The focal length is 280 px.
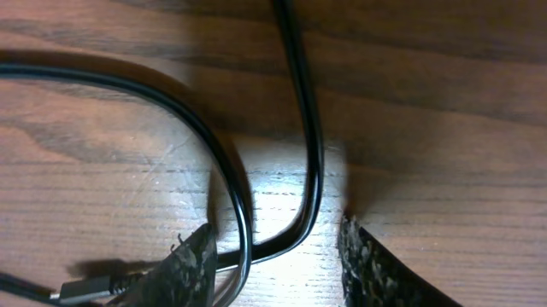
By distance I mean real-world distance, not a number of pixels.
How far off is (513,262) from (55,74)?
163mm

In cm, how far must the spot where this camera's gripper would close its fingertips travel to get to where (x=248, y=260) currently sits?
1.2

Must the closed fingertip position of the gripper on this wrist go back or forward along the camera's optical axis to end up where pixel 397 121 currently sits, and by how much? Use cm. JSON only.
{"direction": "back", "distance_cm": 1.7}

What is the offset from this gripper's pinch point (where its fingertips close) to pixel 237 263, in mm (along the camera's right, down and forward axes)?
(-13, 8, 12)

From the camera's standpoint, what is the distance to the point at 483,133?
0.078 meters

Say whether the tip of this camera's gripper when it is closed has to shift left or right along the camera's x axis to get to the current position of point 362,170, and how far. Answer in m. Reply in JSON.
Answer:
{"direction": "right", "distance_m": 0.029}

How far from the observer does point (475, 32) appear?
6.6cm

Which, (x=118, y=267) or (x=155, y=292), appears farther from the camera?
(x=118, y=267)

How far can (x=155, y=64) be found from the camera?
0.074 meters

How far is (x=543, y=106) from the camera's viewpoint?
0.074m

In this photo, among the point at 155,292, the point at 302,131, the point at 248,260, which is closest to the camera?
the point at 155,292

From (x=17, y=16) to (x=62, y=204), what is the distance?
0.062 metres

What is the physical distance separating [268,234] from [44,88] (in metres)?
0.083

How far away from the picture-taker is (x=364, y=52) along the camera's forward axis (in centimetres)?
7.0

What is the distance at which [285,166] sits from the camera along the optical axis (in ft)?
0.285

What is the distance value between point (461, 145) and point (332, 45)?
1.91 inches

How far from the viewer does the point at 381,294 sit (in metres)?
0.062

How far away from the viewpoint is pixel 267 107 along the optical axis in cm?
7.8

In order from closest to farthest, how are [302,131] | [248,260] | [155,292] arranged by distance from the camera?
[155,292]
[302,131]
[248,260]

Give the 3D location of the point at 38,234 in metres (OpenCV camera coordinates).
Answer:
(-0.091, 0.033, 0.108)

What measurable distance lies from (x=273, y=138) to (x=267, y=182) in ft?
0.053

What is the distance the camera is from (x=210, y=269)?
8.8 centimetres

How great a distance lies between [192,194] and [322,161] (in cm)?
4.5

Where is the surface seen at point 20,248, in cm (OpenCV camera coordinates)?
(-10.2, 3.9, 11.2)

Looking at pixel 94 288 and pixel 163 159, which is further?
pixel 94 288

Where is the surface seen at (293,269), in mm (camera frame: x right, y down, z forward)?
(9, 46, 109)
